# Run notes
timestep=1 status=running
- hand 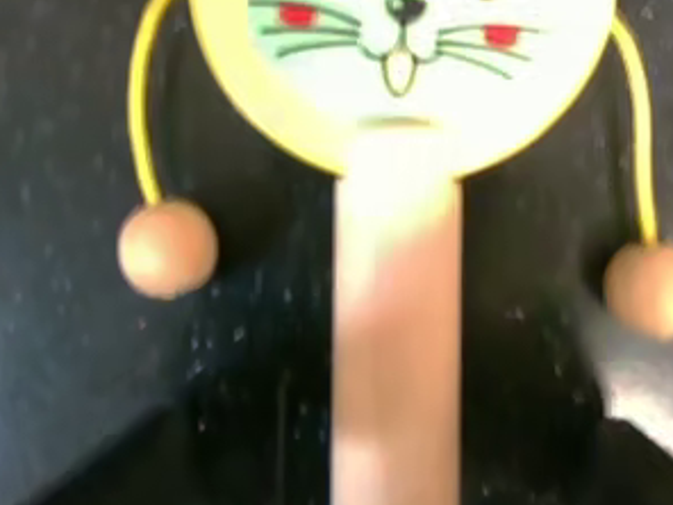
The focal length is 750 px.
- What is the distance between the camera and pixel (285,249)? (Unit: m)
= 0.097
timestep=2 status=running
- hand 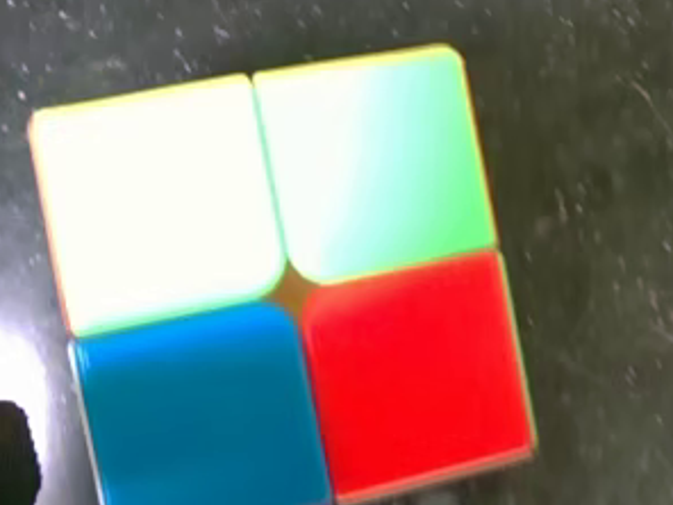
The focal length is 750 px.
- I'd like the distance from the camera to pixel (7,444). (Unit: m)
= 0.094
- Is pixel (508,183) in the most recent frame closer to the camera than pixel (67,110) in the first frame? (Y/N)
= N
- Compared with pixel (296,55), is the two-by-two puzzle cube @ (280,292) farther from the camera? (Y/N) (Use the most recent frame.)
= N
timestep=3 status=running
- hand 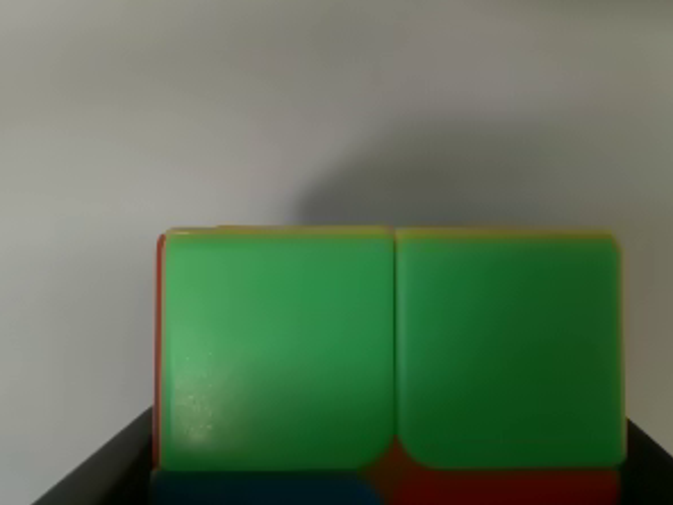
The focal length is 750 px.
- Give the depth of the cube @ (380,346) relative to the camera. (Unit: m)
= 0.086
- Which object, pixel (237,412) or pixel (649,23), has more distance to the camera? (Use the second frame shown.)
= pixel (649,23)
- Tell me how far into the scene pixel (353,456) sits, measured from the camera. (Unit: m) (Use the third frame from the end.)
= 0.088
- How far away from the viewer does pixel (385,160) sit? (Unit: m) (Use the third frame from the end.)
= 0.085
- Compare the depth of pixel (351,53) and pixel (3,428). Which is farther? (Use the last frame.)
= pixel (351,53)
